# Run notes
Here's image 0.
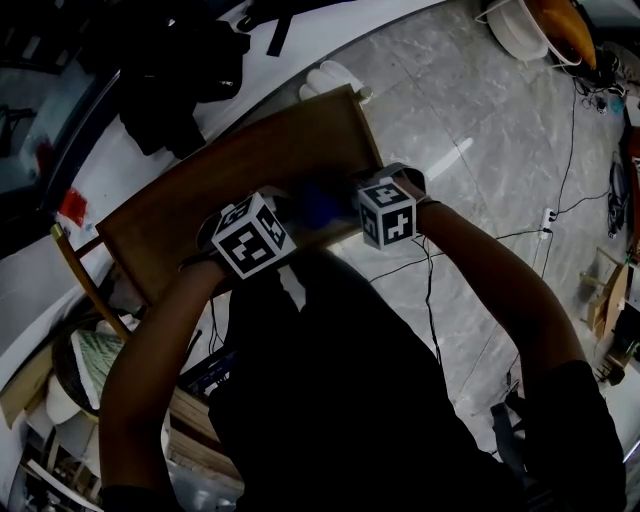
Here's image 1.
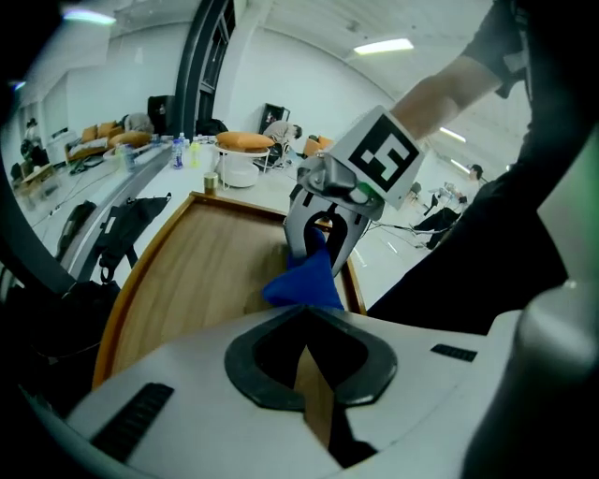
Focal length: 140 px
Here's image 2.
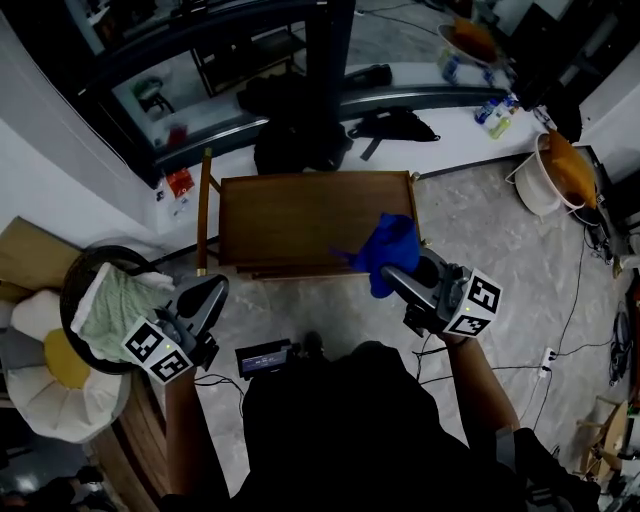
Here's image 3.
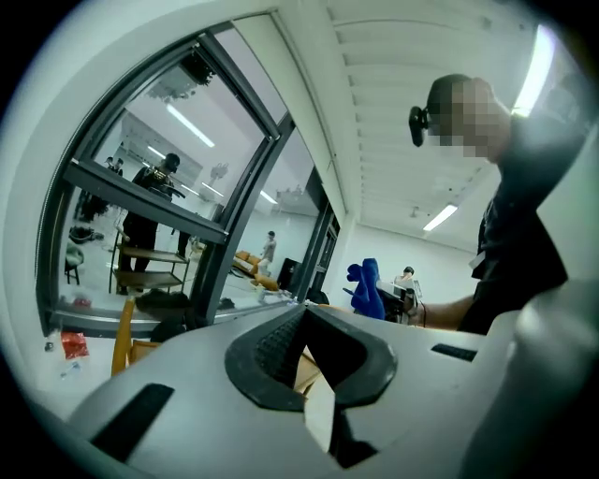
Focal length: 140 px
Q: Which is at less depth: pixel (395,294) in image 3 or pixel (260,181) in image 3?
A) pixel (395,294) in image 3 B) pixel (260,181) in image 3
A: A)
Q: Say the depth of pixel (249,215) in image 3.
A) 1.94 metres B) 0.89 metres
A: B)
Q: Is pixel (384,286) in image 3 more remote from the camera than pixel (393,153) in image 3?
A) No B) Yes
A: A)
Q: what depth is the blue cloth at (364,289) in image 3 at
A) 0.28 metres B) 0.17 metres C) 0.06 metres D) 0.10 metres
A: A)
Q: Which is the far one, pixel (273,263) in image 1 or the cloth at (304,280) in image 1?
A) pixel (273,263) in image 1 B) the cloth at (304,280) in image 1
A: A)
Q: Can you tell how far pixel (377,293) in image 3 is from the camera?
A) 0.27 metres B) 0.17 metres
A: A)
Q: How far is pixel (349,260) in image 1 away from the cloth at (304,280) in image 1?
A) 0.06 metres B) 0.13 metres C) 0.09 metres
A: B)
